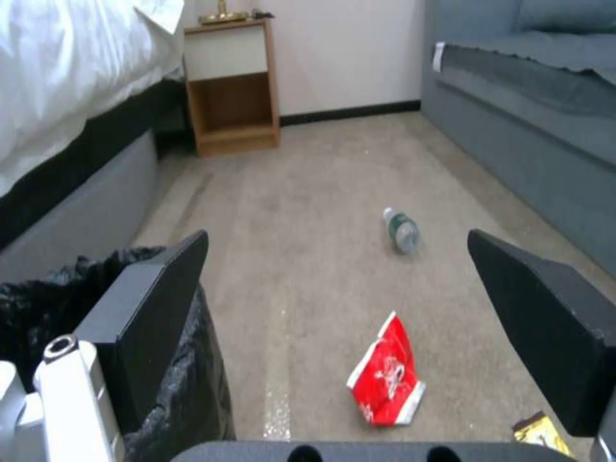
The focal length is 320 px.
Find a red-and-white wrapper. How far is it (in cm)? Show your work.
Pixel: (387, 379)
Opposite edges: (364, 355), (423, 394)
Apparent size = sqrt((423 - 364)^2 + (394 - 355)^2) = 71 px
True size ≈ 11.3 cm
Depth = focal length * true size / apparent size = 320 * 11.3 / 71 = 50.9 cm
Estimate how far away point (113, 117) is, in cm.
94.8
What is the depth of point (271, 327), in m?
0.66
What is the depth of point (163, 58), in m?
1.20
